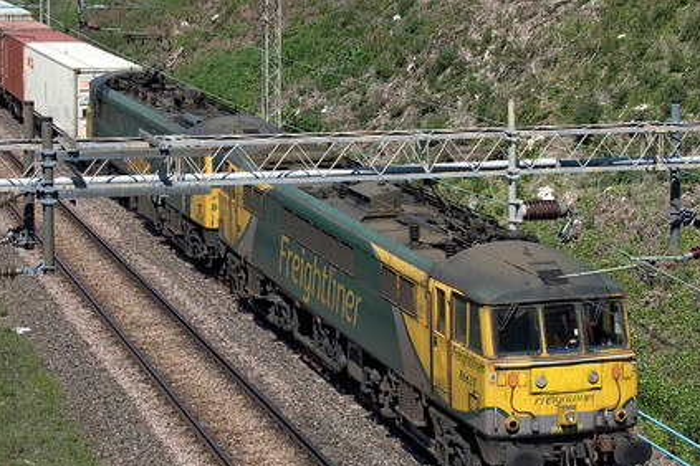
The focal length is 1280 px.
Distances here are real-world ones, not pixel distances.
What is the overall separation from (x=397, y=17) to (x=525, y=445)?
3148cm

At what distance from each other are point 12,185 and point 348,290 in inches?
240

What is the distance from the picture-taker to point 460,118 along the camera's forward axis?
3648cm

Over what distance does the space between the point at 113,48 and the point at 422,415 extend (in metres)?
44.8

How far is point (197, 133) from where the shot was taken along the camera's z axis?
83.6 ft

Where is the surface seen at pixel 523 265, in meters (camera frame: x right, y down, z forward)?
(2.18, 0.40, 16.13)

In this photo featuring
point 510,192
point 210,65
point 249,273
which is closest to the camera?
point 510,192

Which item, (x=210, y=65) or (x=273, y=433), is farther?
(x=210, y=65)

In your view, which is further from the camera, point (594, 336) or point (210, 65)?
point (210, 65)

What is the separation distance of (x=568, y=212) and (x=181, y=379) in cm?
784

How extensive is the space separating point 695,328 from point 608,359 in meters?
7.64

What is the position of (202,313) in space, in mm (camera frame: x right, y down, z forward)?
(-2843, 1546, 24646)

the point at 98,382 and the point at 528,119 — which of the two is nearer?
the point at 98,382

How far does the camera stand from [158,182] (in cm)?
1562

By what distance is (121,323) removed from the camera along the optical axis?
23.9 meters

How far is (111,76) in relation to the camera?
1304 inches

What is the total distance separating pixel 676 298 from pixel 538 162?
8198 millimetres

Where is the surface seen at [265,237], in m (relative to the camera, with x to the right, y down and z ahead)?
(-1.49, 0.07, 22.50)

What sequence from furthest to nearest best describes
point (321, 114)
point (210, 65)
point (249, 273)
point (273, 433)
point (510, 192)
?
point (210, 65)
point (321, 114)
point (249, 273)
point (273, 433)
point (510, 192)

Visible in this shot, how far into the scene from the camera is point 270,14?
52.4 m

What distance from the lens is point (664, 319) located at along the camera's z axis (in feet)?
77.6

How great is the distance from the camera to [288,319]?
880 inches

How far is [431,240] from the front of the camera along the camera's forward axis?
17888 millimetres
